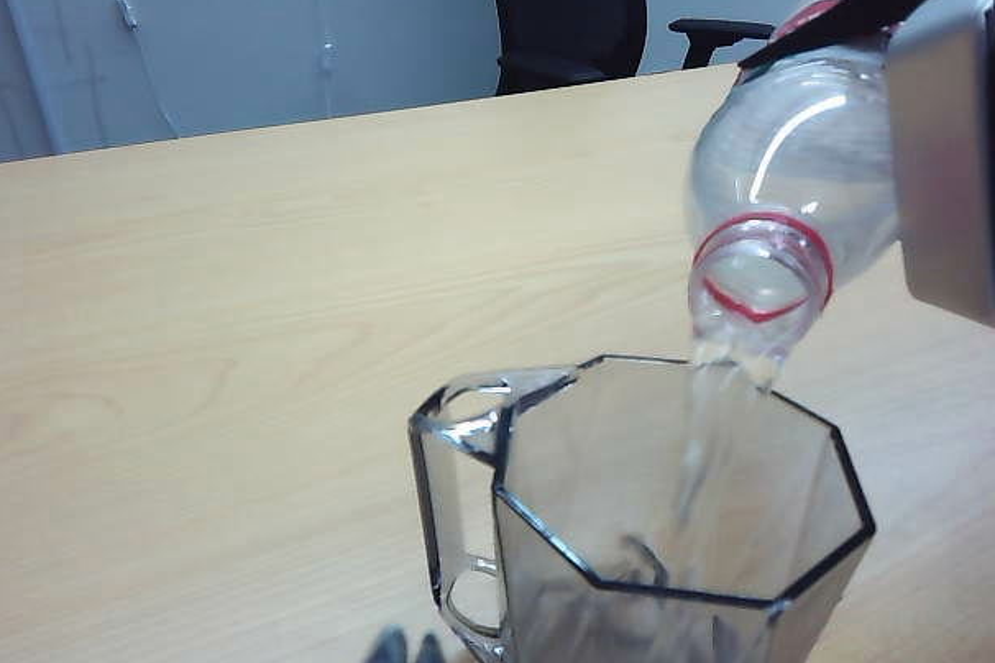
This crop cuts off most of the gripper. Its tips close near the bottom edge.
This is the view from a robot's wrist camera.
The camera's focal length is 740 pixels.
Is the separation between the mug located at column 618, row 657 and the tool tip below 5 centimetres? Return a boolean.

False

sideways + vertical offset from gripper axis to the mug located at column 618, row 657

3.6 centimetres to the right, 4.8 centimetres down

